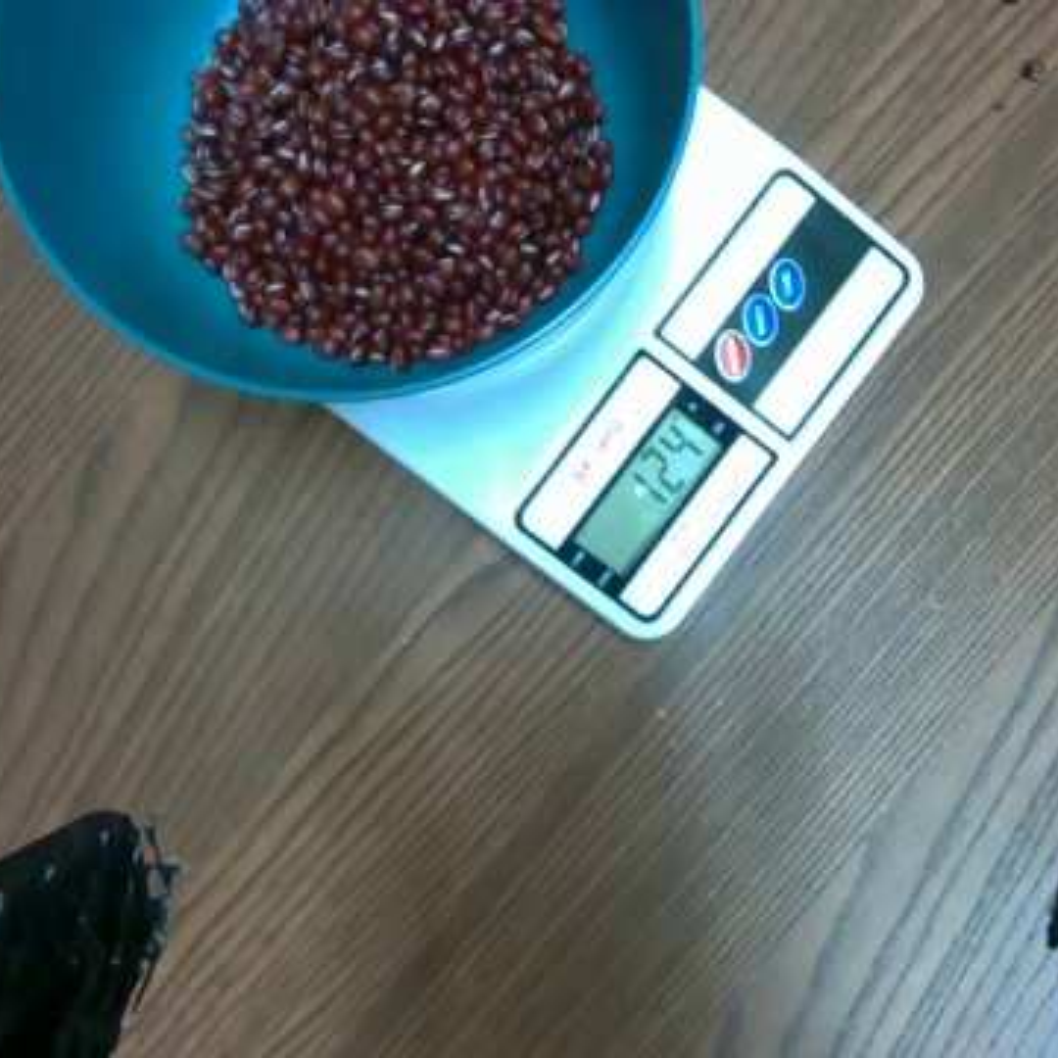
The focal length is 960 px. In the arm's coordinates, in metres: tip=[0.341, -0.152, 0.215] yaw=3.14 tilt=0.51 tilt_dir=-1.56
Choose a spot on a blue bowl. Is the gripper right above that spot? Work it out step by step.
Blue bowl: pixel (89, 63)
Spot straight below the gripper: (617, 669)
Error right in the image: about -0.140 m
Error up in the image: about 0.163 m
Image right, in the arm's axes = (cos(yaw), sin(yaw)) = (cos(3.14), sin(3.14)) = (-1.000, 0.002)
Image up, in the arm's axes = (-sin(yaw), cos(yaw)) = (-0.002, -1.000)
Move = error right * image right + error up * image up = -0.140 * (-1.000, 0.002) + 0.163 * (-0.002, -1.000) = (0.140, -0.163) m
New position = tip + move = (0.341, -0.152) + (0.140, -0.163) = (0.481, -0.315) m
Length of the move = sqrt(0.140^2 + (-0.163)^2) = 0.215 m
Lined up (within 0.02 m)? 0.215 >= 0.02, so no
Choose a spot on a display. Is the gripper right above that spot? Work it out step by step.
Display: pixel (656, 483)
Spot straight below the gripper: (617, 669)
Error right in the image: about 0.012 m
Error up in the image: about 0.059 m
Image right, in the arm's axes = (cos(yaw), sin(yaw)) = (cos(3.14), sin(3.14)) = (-1.000, 0.002)
Image up, in the arm's axes = (-sin(yaw), cos(yaw)) = (-0.002, -1.000)
Move = error right * image right + error up * image up = 0.012 * (-1.000, 0.002) + 0.059 * (-0.002, -1.000) = (-0.012, -0.059) m
New position = tip + move = (0.341, -0.152) + (-0.012, -0.059) = (0.329, -0.211) m
Length of the move = sqrt((-0.012)^2 + (-0.059)^2) = 0.060 m
Lined up (within 0.02 m)? 0.060 >= 0.02, so no
